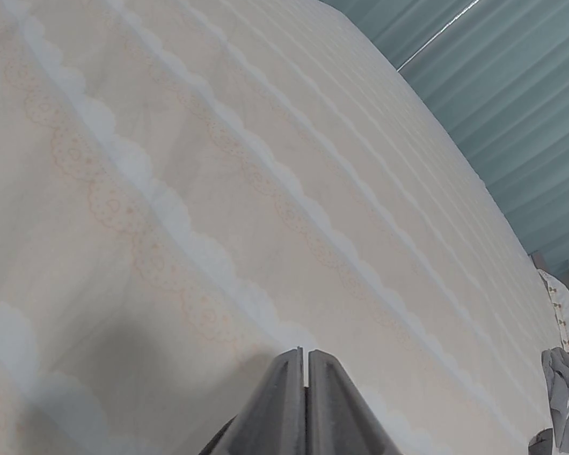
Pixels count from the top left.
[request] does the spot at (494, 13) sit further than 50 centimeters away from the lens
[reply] Yes
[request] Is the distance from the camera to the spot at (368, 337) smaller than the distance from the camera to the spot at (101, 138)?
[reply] No
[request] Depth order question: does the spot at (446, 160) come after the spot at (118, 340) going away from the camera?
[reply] Yes
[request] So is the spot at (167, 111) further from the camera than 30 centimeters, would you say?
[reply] No
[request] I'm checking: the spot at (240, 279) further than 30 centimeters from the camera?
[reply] No
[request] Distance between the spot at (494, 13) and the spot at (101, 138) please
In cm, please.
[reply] 149.3
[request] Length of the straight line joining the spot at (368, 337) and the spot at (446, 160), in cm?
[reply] 60.4
